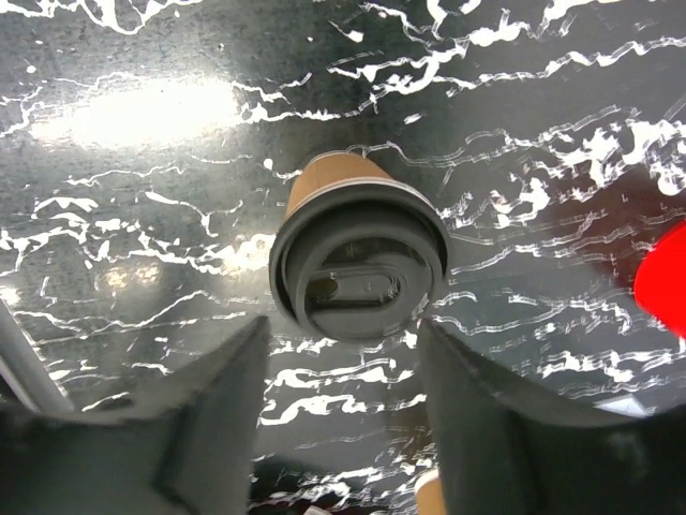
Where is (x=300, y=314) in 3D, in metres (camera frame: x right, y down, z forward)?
(-0.021, 0.024, 0.189)

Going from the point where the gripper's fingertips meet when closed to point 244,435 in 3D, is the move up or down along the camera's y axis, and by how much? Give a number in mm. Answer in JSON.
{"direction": "down", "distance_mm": 19}

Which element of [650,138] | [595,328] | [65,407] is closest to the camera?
[650,138]

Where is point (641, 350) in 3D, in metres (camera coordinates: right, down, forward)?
(0.296, 0.089, 0.418)

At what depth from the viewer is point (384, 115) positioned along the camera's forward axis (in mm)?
262

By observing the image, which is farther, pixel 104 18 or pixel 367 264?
pixel 104 18

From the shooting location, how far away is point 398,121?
10.45 inches

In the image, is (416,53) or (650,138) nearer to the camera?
(416,53)

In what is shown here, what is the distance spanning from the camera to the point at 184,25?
8.74 inches

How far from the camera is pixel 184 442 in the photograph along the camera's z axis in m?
0.060

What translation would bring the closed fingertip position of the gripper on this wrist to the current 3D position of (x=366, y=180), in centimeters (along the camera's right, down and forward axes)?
(1.0, -5.5, 3.6)

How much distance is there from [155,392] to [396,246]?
0.402ft

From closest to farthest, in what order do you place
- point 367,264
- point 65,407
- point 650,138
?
point 367,264, point 650,138, point 65,407

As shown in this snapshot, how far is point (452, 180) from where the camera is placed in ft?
0.958

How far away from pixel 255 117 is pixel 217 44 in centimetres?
4.3

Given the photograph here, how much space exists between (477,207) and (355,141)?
104 mm

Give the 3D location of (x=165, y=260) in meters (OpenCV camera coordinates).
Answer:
(-0.126, -0.001, 0.290)

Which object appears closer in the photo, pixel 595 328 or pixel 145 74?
pixel 145 74

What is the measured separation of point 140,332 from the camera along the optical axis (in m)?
0.318

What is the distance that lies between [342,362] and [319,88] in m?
0.222

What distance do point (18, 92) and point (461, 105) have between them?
255 mm

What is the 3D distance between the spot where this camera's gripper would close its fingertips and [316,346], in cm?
20.8

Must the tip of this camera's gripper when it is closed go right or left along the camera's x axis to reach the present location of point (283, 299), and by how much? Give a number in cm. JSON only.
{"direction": "left", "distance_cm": 2.9}

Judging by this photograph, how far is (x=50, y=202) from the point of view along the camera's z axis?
258 millimetres

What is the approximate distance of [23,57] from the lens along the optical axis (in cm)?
21.9

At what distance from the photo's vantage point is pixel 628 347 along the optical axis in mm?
412

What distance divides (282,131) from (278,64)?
1.48 inches
